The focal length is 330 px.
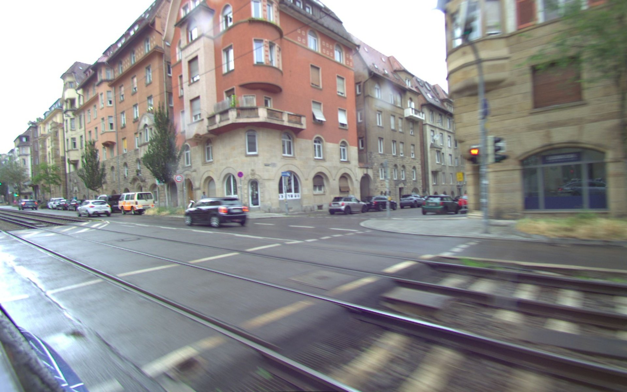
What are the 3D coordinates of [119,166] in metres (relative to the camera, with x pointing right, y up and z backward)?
(-25.20, 3.62, -43.29)

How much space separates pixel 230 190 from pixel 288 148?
670 centimetres

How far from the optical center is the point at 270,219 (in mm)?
22002

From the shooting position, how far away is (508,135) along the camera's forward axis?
13.6 meters

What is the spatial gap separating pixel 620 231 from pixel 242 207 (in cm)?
1255

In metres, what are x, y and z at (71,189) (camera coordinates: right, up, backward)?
(-44.04, 0.98, -60.38)

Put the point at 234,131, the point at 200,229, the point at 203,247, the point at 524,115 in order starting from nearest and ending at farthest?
the point at 203,247
the point at 524,115
the point at 200,229
the point at 234,131

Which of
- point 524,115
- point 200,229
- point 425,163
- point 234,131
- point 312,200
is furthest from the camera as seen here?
point 425,163

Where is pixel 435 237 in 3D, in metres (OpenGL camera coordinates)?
(4.14, -1.36, -10.65)

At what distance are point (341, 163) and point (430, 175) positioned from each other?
24.2m

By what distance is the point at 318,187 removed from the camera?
31765mm

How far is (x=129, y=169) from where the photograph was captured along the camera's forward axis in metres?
40.9

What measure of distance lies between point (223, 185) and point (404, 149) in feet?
90.3

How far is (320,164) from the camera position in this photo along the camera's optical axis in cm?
3117

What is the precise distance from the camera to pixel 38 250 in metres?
10.4

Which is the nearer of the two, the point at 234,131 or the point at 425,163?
the point at 234,131

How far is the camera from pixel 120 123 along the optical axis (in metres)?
42.6

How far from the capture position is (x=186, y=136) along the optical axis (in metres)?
29.3

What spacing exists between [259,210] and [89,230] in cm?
955

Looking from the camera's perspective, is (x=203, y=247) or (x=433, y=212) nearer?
(x=203, y=247)

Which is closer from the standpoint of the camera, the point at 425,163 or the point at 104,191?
the point at 104,191

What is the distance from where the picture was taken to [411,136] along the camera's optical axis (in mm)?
47090

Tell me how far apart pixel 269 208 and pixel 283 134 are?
6.46 metres
